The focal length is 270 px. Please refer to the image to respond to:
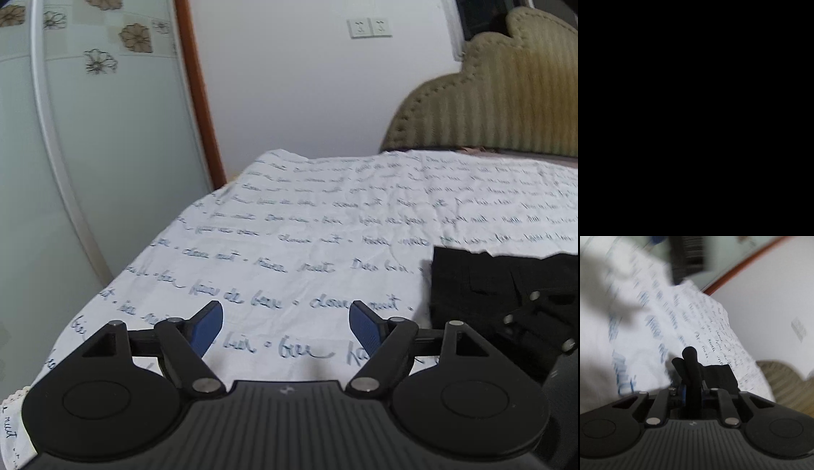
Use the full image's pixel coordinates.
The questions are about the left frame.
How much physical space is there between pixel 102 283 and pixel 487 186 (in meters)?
1.000

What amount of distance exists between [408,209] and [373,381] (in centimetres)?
44.2

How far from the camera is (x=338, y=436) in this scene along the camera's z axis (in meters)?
0.041

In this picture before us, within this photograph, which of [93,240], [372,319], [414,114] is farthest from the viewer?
[414,114]

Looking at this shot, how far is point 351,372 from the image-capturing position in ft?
0.681

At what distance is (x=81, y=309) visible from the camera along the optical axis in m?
0.540

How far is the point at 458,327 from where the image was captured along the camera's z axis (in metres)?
0.081

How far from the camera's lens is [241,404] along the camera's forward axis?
0.050 m

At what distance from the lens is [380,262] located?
337mm

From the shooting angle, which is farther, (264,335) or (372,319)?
(264,335)

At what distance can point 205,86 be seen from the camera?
107.3 centimetres

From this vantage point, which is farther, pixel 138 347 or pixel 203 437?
pixel 138 347

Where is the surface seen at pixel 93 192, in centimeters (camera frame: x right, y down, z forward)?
(-55.1, -13.9, 62.0)

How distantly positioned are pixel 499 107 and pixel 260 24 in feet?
3.623

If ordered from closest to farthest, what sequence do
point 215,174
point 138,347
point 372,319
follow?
point 138,347, point 372,319, point 215,174

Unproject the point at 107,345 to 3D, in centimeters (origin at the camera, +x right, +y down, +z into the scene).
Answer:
(-6.5, 3.8, 7.7)

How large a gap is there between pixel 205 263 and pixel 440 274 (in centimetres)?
30.9

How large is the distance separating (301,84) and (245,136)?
34.5 centimetres

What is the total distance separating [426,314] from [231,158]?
1.169 meters

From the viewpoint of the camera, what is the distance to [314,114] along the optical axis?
3.481 feet

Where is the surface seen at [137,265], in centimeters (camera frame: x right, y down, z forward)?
(-24.6, 4.0, 39.6)

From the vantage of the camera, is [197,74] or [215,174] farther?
[215,174]

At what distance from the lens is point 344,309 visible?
275 millimetres
